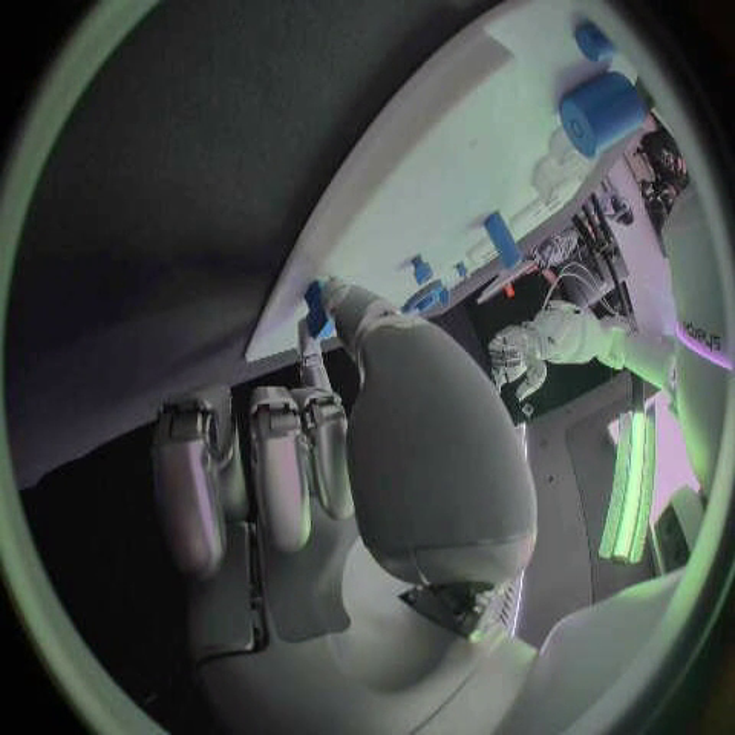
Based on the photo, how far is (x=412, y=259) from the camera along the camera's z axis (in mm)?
134

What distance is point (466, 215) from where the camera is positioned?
0.110 m

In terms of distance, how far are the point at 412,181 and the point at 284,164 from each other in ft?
0.161

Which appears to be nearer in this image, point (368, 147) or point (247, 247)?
point (368, 147)

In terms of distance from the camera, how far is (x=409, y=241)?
112mm

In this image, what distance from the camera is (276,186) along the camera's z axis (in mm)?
63

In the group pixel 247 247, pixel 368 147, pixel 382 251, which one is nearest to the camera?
pixel 368 147

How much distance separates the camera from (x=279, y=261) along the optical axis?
99 mm

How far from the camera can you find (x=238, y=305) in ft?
0.360

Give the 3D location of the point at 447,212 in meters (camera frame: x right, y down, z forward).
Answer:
(0.049, -0.070, 0.099)

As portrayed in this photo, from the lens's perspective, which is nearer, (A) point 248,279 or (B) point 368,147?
(B) point 368,147

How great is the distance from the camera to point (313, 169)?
0.064m

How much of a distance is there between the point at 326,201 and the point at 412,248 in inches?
2.59

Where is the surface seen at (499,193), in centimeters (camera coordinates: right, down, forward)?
(9.2, -9.2, 10.1)

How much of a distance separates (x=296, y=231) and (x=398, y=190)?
50 mm

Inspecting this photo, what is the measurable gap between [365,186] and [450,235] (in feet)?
0.300

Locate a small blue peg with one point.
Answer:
[316, 305]

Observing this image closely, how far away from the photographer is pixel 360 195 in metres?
0.070
